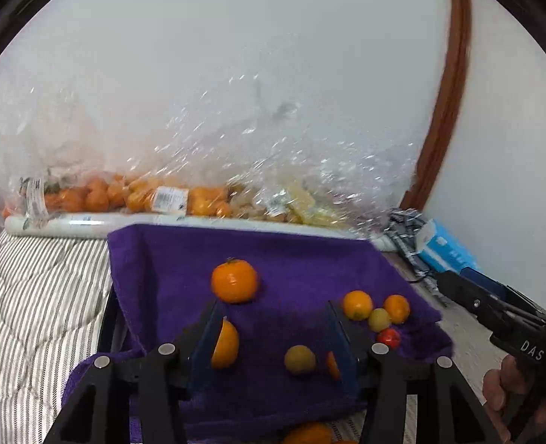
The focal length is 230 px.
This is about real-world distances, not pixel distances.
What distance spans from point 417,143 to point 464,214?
0.793 feet

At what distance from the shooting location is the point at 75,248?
0.687 feet

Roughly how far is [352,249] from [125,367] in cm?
31.2

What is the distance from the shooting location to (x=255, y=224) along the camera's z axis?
29.8 centimetres

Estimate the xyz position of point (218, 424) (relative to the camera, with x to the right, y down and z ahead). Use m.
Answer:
(-0.031, 0.112, 0.089)

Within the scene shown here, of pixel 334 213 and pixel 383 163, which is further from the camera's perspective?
pixel 383 163

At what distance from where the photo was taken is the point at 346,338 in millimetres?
79

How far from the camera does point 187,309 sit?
191 mm

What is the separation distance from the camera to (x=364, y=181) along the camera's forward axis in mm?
413

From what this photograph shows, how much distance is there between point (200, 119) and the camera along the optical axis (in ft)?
1.038

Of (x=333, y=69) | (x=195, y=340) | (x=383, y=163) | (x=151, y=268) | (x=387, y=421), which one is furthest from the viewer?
(x=383, y=163)

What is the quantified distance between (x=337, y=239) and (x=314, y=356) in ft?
0.603

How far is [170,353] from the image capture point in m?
0.068

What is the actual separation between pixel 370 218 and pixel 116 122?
0.462 m

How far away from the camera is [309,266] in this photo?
29.2 centimetres

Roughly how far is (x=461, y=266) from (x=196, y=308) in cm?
43.8

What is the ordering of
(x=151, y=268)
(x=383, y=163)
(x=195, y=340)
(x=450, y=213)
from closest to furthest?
1. (x=195, y=340)
2. (x=151, y=268)
3. (x=383, y=163)
4. (x=450, y=213)

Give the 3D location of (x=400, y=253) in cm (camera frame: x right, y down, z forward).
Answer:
(24.2, 5.4, 38.4)

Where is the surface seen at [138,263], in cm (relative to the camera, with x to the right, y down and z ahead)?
(-12.7, 3.6, 18.7)

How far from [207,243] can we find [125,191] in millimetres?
181

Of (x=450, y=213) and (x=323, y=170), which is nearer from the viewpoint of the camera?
(x=323, y=170)

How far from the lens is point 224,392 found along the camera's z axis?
132mm

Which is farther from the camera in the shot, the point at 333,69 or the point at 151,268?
the point at 333,69
